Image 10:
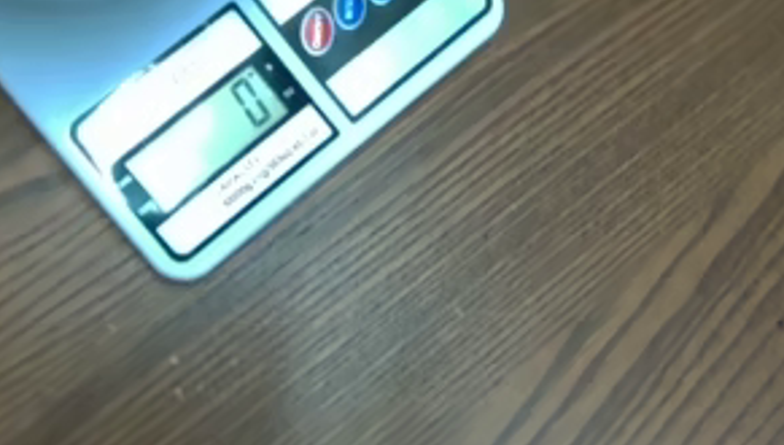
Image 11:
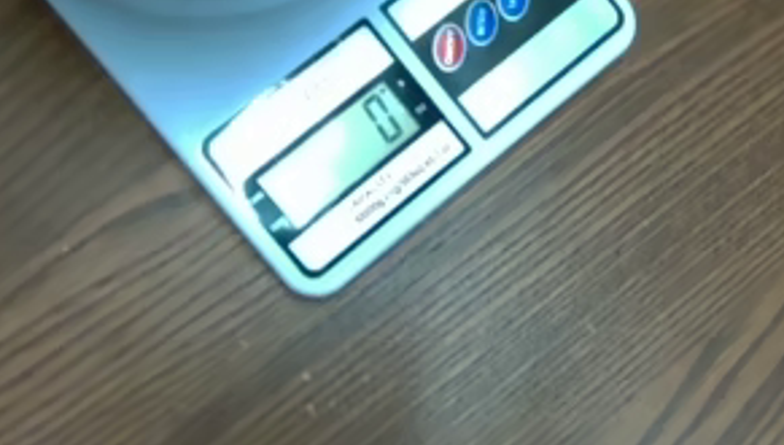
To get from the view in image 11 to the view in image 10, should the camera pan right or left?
Right.
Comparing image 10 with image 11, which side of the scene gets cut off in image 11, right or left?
Right.
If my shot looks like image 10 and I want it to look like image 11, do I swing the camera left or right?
Left.
